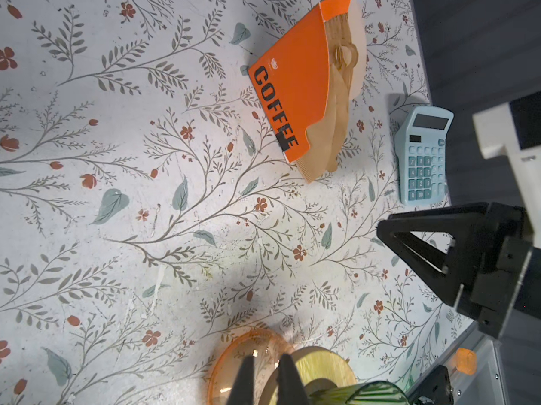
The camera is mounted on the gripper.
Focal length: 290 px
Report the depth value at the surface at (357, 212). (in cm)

41.5 centimeters

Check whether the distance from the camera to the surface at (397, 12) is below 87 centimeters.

Yes

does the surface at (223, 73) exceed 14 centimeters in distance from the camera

Yes

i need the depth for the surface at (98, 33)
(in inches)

9.9 inches

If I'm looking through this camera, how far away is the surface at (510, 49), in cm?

50.4 centimeters

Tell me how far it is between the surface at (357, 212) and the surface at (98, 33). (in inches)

13.9 inches

